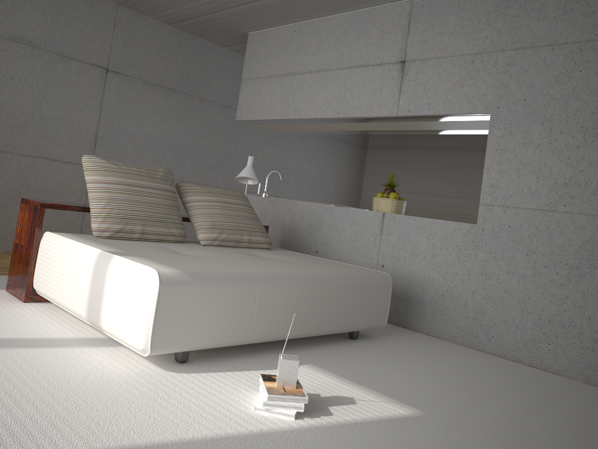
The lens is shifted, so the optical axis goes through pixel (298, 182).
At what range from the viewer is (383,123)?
5.49m

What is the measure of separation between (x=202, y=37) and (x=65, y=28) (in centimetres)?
189

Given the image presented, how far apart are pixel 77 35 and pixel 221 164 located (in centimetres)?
265

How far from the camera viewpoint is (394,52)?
5.17 meters

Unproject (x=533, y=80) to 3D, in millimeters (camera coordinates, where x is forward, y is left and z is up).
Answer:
(4182, -1900, 832)

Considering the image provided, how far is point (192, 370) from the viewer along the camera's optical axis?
274 centimetres

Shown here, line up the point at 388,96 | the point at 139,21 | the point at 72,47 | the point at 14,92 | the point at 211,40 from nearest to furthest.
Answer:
the point at 388,96, the point at 14,92, the point at 72,47, the point at 139,21, the point at 211,40

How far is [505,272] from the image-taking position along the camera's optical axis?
13.6 feet

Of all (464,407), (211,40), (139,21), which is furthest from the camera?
(211,40)

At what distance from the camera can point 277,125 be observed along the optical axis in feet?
21.9

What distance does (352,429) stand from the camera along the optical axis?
228cm

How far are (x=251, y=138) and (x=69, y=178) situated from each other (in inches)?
114

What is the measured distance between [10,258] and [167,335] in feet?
11.7

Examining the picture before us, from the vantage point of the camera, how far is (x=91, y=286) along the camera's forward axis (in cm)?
304

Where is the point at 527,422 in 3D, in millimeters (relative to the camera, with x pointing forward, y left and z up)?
(2673, -1181, -1240)

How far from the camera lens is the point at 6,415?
195 cm

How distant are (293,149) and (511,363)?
559cm

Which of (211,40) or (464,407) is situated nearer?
(464,407)

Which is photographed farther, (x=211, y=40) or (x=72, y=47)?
(x=211, y=40)

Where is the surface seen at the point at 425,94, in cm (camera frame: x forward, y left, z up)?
(486, -119, 83)

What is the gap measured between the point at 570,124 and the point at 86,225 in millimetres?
5370

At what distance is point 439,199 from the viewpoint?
912cm

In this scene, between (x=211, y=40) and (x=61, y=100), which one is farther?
(x=211, y=40)
